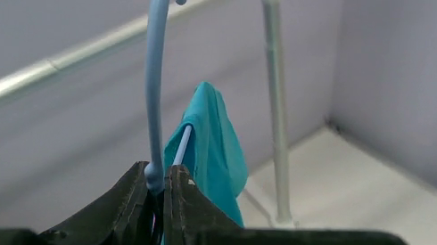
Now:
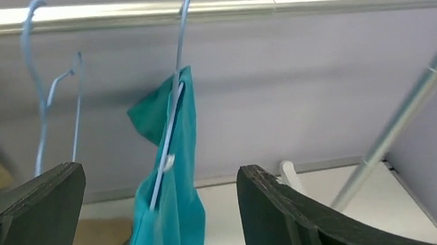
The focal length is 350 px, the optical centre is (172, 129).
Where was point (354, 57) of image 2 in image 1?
[237, 52]
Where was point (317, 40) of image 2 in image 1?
[191, 53]
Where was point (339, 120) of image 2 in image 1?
[261, 110]
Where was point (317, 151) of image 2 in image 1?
[258, 145]
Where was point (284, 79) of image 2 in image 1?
[182, 99]
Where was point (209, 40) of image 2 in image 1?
[86, 97]
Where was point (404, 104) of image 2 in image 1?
[271, 85]
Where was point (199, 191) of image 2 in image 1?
hidden
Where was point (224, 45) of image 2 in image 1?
[104, 95]
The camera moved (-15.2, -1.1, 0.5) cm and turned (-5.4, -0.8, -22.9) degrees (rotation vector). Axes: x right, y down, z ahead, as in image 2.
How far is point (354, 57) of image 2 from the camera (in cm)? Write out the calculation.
In image 1: (237, 52)
Lens distortion: small
Without the rotation = (237, 52) rotated by (5.4, 0.8, 22.9) degrees = (276, 51)
Shift in x = 276 - 354 = -78 px
Pixels from centre = 276 - 172 = 104 px
Depth = (focal length * move right - pixels from centre * move ahead) / shift = (350 * (-15.2) - 104 * 0.5) / (-78) = (-5320 - 52) / (-78) = -5372 / (-78) = 68.9 cm
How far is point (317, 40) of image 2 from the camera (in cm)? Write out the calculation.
In image 1: (191, 53)
Lens distortion: small
Without the rotation = (191, 53) rotated by (5.4, 0.8, 22.9) degrees = (232, 33)
Shift in x = 232 - 317 = -85 px
Pixels from centre = 232 - 172 = 60 px
Depth = (focal length * move right - pixels from centre * move ahead) / shift = (350 * (-15.2) - 60 * 0.5) / (-85) = (-5320 - 30) / (-85) = -5350 / (-85) = 62.9 cm
